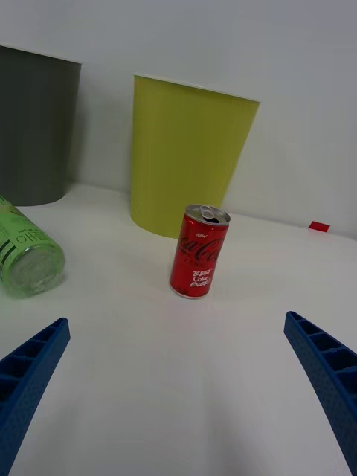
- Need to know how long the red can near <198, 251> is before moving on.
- The estimated length of the red can near <198, 251> is 11.2 cm.
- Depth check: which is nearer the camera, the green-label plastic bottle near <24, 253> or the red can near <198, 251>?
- Between the green-label plastic bottle near <24, 253> and the red can near <198, 251>, the one closer to the camera is the green-label plastic bottle.
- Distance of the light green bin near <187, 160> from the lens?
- The light green bin near <187, 160> has a depth from the camera of 41.8 cm.
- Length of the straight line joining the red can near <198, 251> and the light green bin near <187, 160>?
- The distance separating the red can near <198, 251> and the light green bin near <187, 160> is roughly 15.9 cm.
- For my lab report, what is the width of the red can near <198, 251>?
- In reality, the red can near <198, 251> is 5.0 cm wide.
